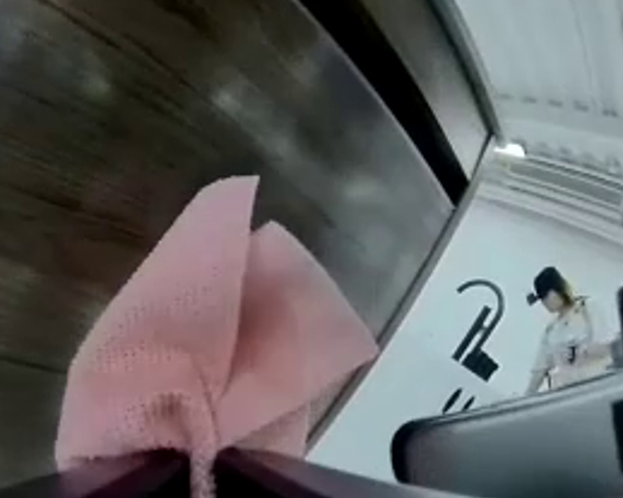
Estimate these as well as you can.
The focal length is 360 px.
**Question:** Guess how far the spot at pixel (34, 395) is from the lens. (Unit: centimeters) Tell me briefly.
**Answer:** Looks like 12.3 centimeters.

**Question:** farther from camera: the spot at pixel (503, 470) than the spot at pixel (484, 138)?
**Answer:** no

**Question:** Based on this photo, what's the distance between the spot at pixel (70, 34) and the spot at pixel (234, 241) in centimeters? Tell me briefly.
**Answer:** Just about 9.0 centimeters.

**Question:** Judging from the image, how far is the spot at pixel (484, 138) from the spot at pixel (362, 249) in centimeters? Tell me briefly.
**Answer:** Roughly 16.1 centimeters.

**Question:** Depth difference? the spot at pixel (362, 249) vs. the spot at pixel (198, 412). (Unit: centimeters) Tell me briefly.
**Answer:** The spot at pixel (362, 249) is farther by 14.5 centimeters.

